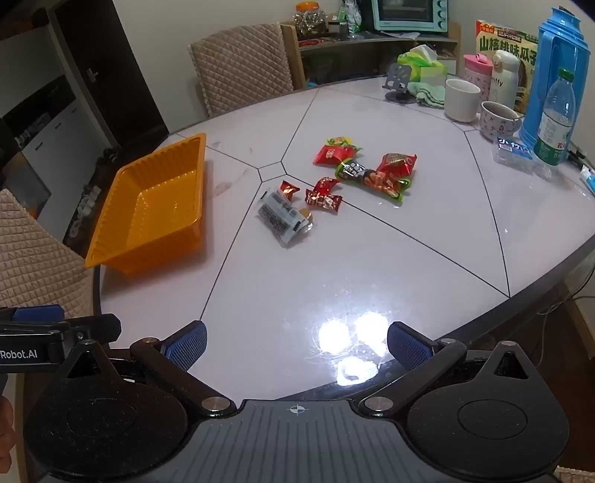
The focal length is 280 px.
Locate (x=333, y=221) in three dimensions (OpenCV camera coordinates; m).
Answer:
(0.050, -0.049, 0.389)

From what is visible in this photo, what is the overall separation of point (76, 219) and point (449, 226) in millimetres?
2675

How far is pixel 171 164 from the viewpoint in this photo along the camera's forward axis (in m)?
0.516

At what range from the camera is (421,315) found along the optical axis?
0.942 ft

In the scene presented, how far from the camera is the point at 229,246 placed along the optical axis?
39.7cm

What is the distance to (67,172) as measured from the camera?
1806mm

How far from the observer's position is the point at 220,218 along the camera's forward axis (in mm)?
436

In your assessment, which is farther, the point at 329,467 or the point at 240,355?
the point at 240,355

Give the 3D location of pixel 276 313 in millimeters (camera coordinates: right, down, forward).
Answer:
(-25, 67, 322)

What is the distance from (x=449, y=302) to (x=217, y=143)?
573mm

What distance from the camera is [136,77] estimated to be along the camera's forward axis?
2120mm

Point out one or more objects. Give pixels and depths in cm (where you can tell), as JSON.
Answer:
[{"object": "clear-and-grey packet", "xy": [283, 216]}, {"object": "blue thermos", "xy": [558, 74]}, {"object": "green-ended dark bar", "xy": [372, 178], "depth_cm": 39.4}, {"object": "empty orange plastic tray", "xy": [112, 208], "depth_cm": 43.3}, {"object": "red packet", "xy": [333, 154], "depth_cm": 44.2}, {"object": "seed box", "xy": [506, 45]}]

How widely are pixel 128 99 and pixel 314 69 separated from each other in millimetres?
2304

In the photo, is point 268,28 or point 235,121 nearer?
point 235,121

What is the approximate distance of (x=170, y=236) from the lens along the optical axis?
0.355 metres

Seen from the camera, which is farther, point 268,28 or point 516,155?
point 268,28

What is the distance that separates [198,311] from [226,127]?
0.500 metres

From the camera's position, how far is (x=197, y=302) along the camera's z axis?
1.145 ft
